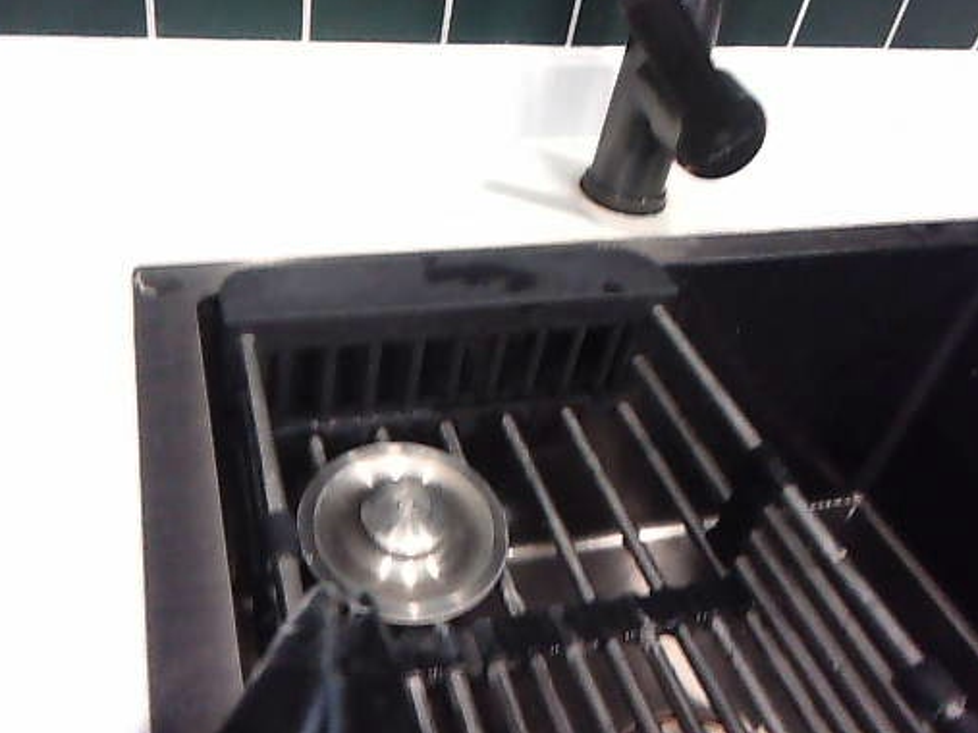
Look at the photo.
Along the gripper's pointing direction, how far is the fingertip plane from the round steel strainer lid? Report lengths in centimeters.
19.0
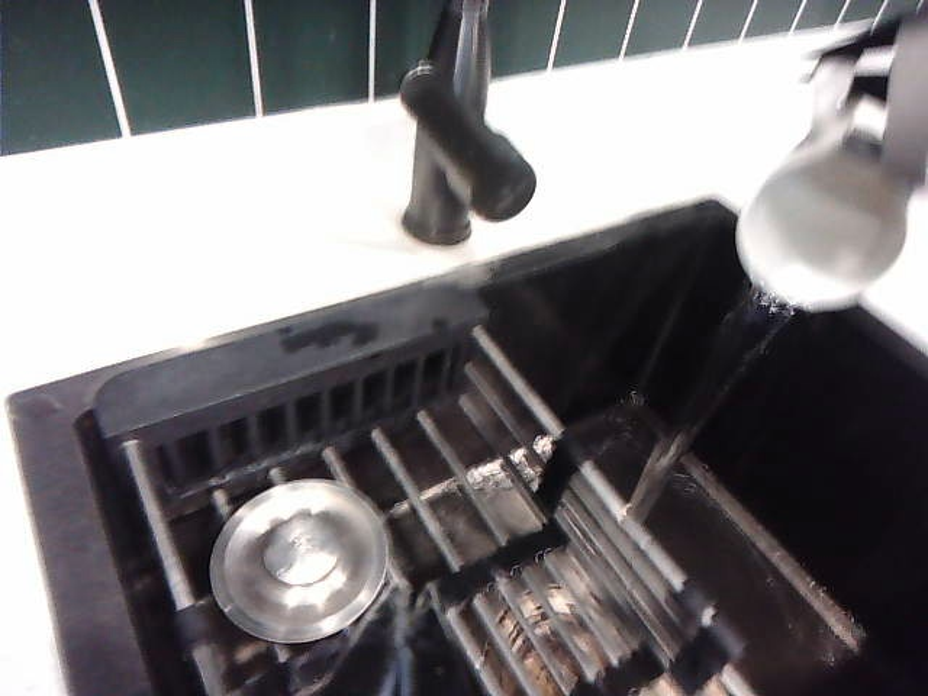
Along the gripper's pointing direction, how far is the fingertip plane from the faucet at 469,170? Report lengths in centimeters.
28.4
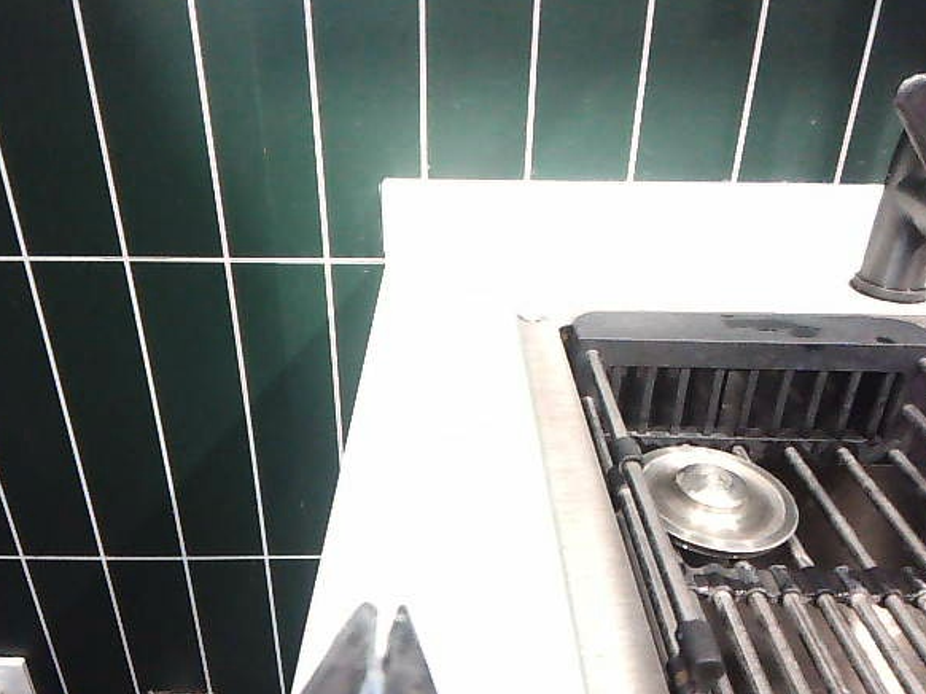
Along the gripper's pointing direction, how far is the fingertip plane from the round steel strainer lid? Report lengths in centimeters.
22.0
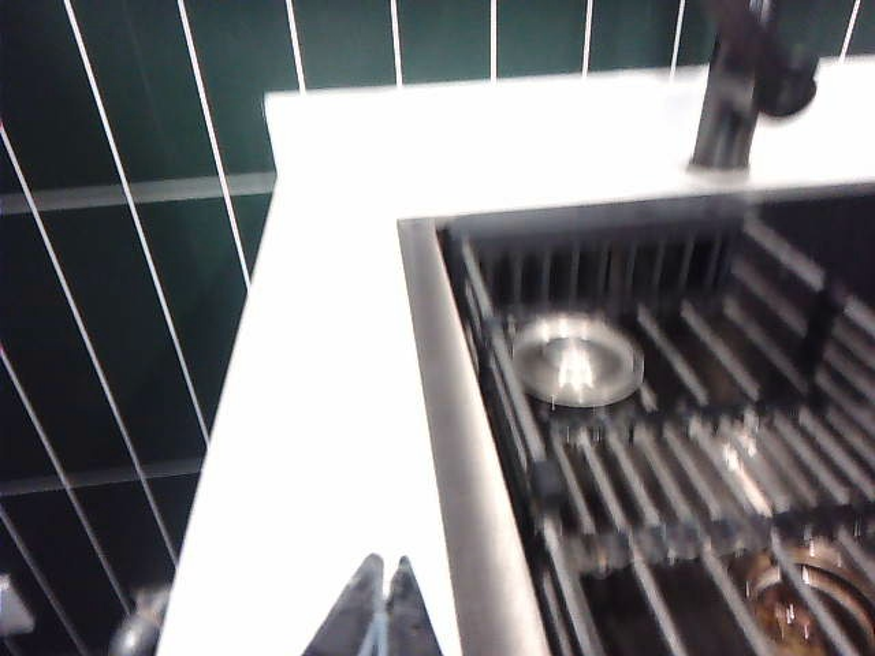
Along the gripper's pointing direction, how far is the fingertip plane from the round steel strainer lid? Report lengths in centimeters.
25.4
